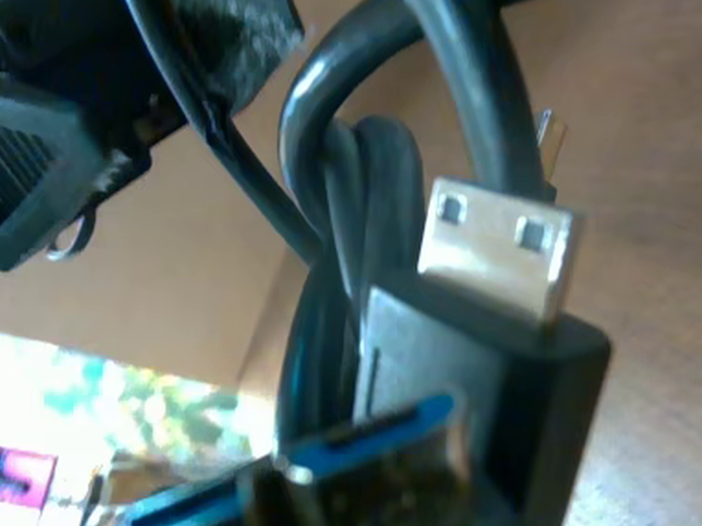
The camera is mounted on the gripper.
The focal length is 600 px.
Input: Need depth of the silver USB plug at (493, 241) from the camera.
Output: 9 cm.
Input: Would the silver USB plug at (493, 241) go between two walls 3 cm apart? Return a boolean.
Output: True
